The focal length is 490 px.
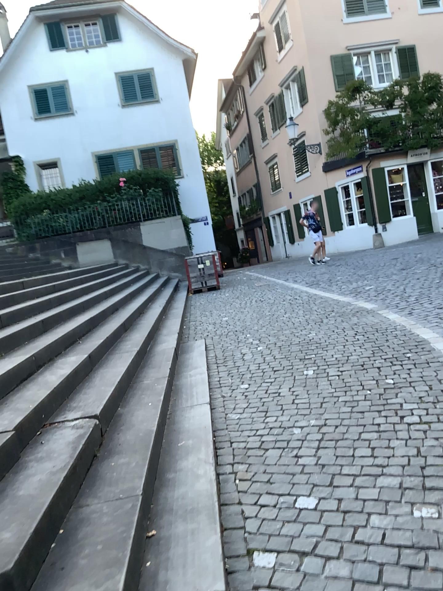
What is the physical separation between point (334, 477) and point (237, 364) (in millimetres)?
2387

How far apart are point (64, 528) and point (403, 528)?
1386 millimetres

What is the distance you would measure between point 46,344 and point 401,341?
333cm

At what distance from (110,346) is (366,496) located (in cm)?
323

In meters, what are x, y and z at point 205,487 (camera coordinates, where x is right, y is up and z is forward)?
(-0.08, -1.01, 2.50)

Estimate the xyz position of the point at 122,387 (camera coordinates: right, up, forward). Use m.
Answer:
(-0.78, -0.78, 3.88)

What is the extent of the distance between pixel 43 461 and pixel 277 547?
115 cm

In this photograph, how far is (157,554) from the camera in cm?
199

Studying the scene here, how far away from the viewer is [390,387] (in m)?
3.60

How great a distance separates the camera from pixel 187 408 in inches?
144

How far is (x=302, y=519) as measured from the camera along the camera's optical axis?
2.18 meters

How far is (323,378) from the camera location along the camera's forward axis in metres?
4.06

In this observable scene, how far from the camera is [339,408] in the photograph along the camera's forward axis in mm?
3383

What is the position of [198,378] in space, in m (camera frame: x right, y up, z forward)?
(-0.20, -0.81, 4.44)

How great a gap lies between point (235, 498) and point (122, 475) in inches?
22.5

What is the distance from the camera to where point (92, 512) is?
6.83ft

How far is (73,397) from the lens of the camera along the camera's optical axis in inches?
134

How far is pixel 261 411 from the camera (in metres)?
3.57
